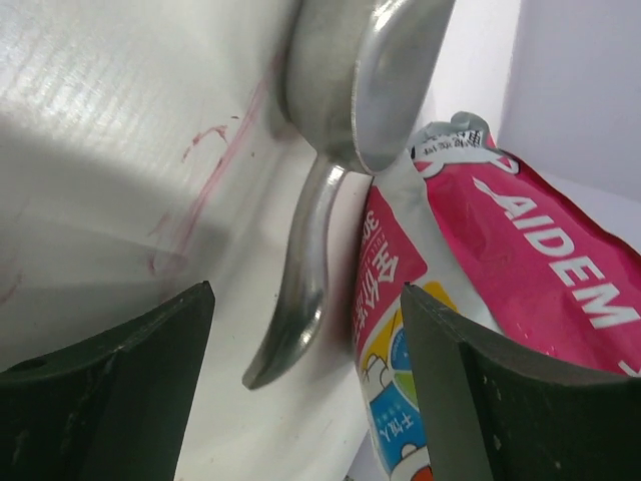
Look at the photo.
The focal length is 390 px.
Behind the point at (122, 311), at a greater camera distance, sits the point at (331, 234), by 121 millimetres.
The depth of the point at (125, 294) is 128 millimetres.
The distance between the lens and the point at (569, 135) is 664 millimetres.
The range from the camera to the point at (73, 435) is 67 millimetres.
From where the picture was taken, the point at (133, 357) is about 88 millimetres away.
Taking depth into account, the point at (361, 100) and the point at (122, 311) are 107 millimetres apart.
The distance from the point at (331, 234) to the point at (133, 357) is 171 millimetres.
